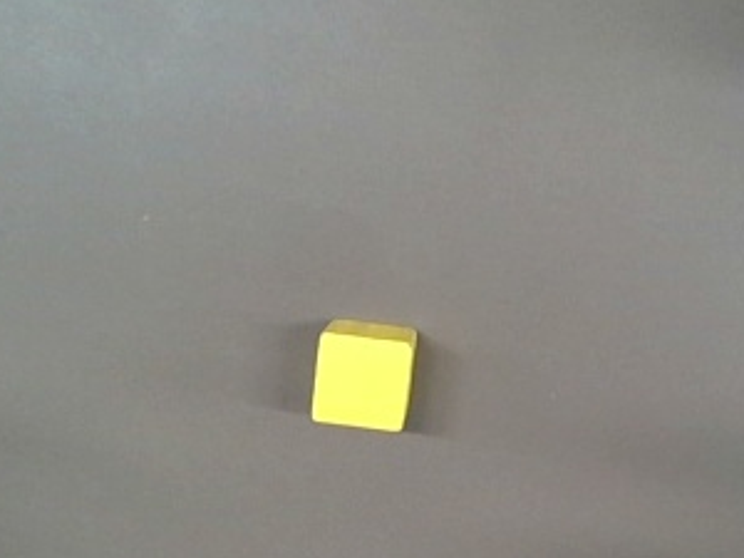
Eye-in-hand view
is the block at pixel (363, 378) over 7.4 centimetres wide no
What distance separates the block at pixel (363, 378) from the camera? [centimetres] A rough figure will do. 51
